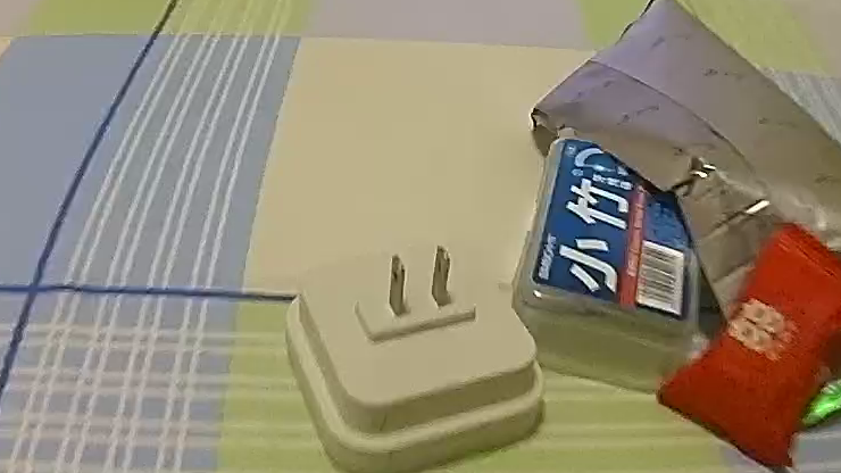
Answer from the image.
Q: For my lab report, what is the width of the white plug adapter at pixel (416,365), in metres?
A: I'd estimate 0.063 m.
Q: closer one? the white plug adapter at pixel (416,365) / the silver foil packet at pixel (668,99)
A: That would be the white plug adapter.
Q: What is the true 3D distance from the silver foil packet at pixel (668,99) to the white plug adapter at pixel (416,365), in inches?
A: Somewhere around 5.6 in.
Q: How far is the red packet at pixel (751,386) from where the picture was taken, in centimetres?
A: Approximately 23.6 cm.
